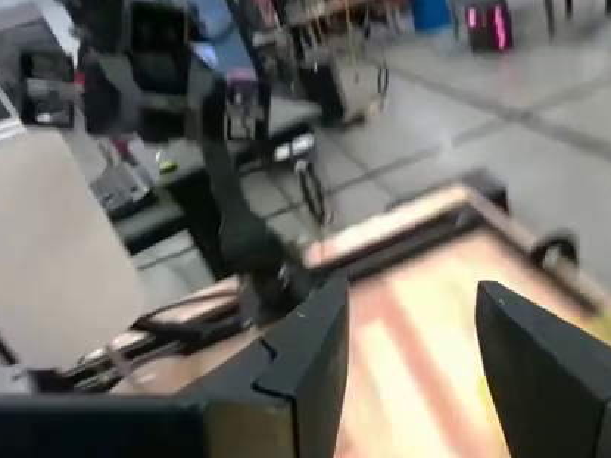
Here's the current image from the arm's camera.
- viewer distance to the surface at column 546, row 343: 6.9cm.
- how much farther the surface at column 424, row 445 is than the surface at column 136, row 68: 11.9cm.
- less depth (the surface at column 505, row 44 vs the surface at column 89, row 314): The surface at column 89, row 314.
- closest between the surface at column 392, row 376 and the surface at column 175, row 9: The surface at column 175, row 9.
- Euclidean distance the surface at column 175, row 9 to the surface at column 424, row 445: 48.1cm.
